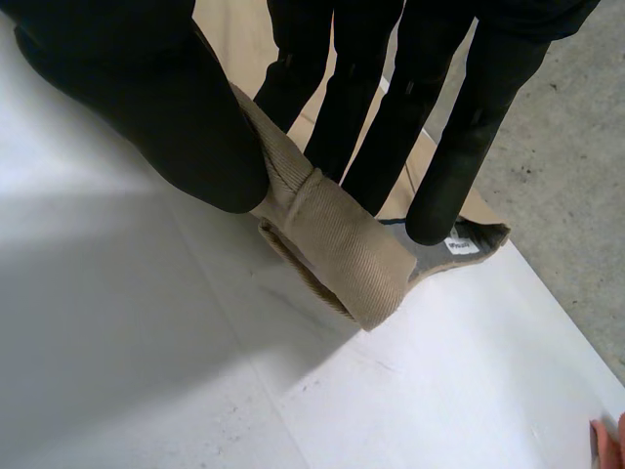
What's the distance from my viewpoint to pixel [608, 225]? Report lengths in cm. 49.3 centimetres
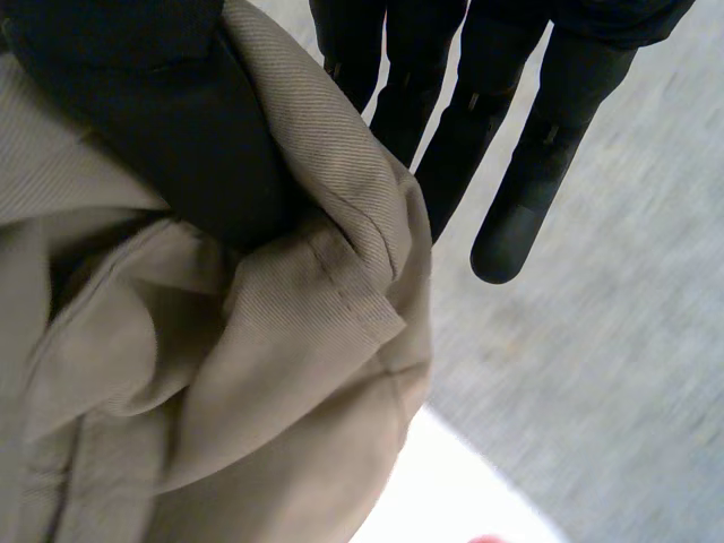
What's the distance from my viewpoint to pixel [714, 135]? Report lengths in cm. 45.4 centimetres
